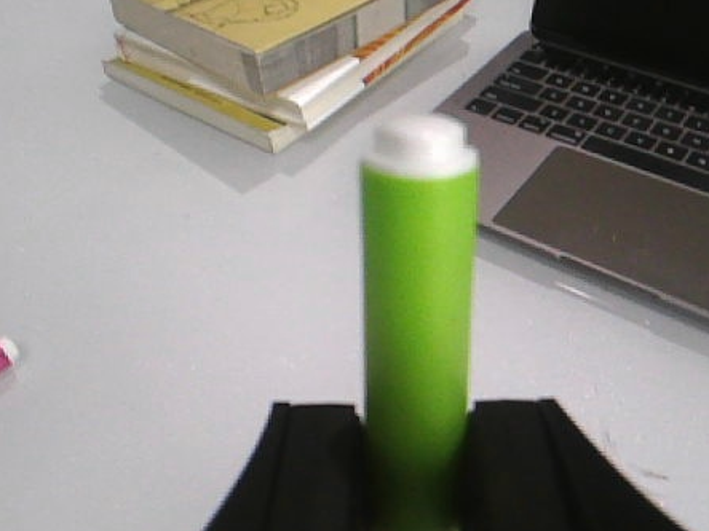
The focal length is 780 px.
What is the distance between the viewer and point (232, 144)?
19.38 inches

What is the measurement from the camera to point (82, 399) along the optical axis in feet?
1.174

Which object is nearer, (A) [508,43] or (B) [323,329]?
(B) [323,329]

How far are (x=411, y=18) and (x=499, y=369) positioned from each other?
272 millimetres

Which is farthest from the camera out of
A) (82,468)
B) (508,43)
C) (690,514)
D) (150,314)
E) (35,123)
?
(508,43)

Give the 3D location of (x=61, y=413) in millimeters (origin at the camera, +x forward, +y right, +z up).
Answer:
(353, -126, -64)

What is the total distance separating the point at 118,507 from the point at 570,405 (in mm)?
192

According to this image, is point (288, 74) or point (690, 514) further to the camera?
point (288, 74)

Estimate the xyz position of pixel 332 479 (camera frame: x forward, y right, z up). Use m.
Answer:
(0.096, -0.003, -0.026)

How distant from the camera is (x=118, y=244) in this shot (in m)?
0.430

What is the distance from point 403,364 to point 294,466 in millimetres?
18

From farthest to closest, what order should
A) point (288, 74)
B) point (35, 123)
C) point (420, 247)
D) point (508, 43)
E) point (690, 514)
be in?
point (508, 43) > point (35, 123) > point (288, 74) > point (690, 514) > point (420, 247)

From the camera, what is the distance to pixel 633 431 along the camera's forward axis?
0.332 metres

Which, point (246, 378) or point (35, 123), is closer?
point (246, 378)

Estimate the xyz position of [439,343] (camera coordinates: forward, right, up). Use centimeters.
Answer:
(9.9, 1.1, -1.0)

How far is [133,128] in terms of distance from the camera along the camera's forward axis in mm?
508

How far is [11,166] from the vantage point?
1.585ft

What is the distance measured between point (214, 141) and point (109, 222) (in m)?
0.089

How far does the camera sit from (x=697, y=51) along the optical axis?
0.506 metres

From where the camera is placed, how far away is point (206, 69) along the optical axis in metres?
0.483

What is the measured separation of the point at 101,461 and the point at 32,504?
2.9cm

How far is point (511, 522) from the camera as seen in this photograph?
0.291ft

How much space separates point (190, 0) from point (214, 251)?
0.562ft
